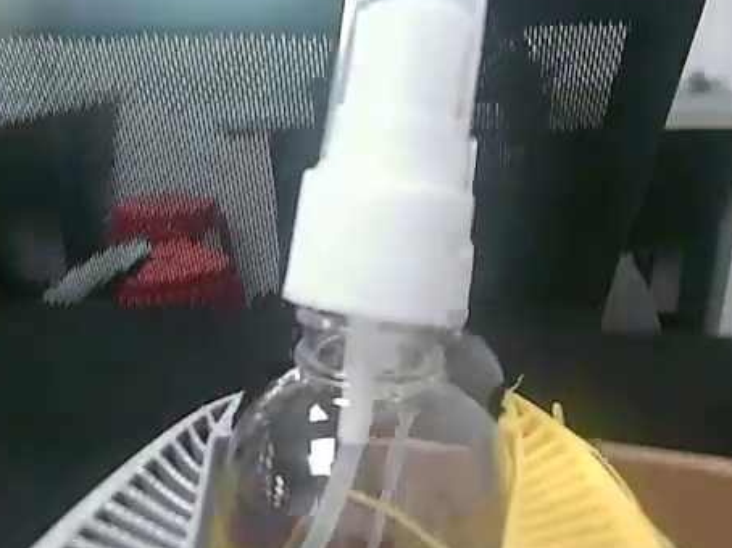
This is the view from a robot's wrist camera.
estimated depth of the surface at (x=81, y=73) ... 38.8 cm
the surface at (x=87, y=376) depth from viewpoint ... 39.0 cm
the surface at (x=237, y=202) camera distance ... 45.2 cm
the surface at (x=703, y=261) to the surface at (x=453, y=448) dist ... 181.7 cm
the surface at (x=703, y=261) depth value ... 174.0 cm
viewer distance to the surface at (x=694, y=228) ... 171.6 cm
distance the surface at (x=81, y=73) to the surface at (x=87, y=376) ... 16.1 cm
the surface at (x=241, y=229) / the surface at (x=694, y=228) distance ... 150.7 cm
